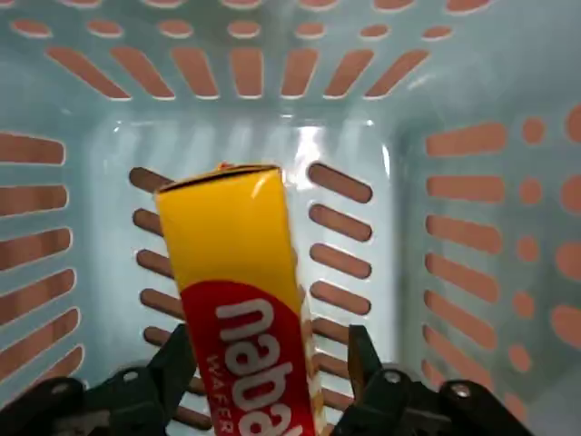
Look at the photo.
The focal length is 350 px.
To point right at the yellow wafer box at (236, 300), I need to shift 6 mm left and 37 mm up.
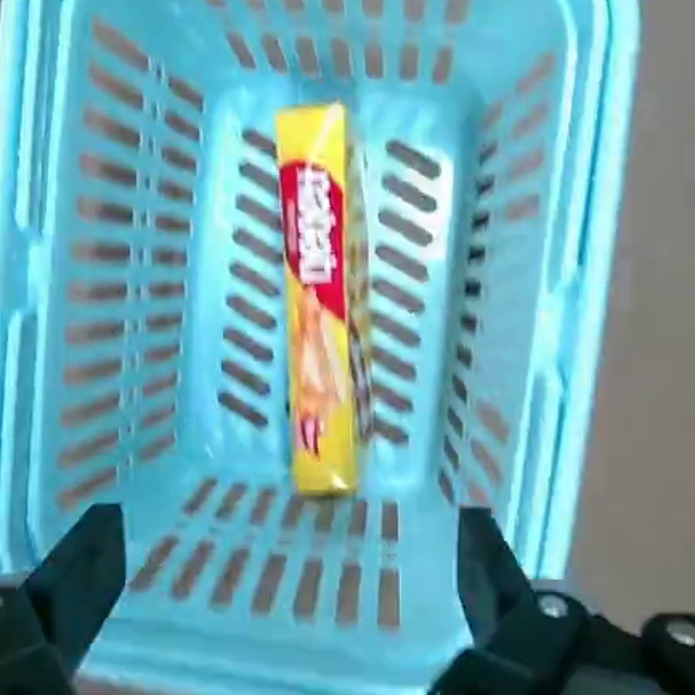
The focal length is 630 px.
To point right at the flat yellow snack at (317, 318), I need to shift 0 mm right and 30 mm up.
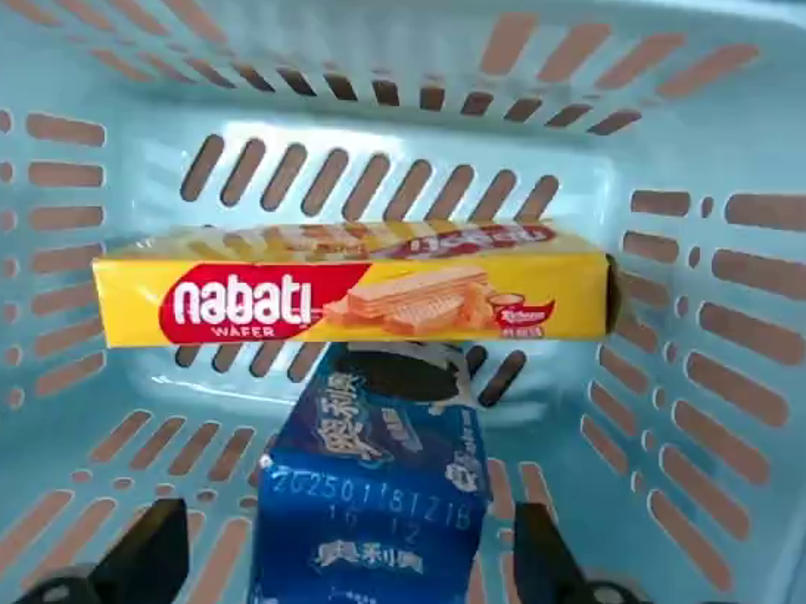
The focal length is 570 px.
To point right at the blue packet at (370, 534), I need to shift 5 mm right and 2 mm down.
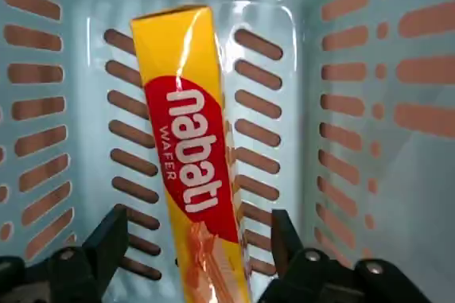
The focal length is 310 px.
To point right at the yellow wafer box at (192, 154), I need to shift 2 mm left and 38 mm up.
